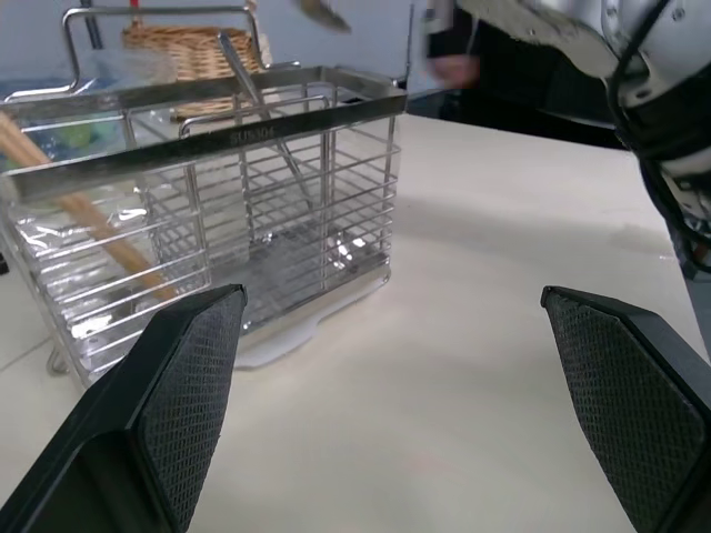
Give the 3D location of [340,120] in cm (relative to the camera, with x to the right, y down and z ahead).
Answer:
(-0.7, -7.7, 22.9)

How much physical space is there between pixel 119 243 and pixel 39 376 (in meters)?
0.110

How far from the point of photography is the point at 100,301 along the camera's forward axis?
0.218m

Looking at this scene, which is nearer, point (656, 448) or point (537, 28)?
point (656, 448)

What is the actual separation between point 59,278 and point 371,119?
17.3 centimetres

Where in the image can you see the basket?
[277,107]

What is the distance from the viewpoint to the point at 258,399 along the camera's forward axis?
0.245 meters

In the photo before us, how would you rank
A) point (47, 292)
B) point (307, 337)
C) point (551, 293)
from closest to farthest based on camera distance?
point (551, 293)
point (47, 292)
point (307, 337)

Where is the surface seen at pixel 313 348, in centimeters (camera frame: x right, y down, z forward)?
(-2.6, 5.1, 28.0)

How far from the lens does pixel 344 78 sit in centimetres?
28.1

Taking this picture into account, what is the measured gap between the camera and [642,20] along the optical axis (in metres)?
0.207

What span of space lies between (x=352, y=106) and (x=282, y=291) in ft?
0.408

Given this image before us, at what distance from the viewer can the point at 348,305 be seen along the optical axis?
1.036ft

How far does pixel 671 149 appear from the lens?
235mm

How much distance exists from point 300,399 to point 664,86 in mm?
254

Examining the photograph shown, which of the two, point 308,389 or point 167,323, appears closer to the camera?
point 167,323

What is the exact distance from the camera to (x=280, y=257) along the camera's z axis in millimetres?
274

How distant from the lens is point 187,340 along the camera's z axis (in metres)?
0.071
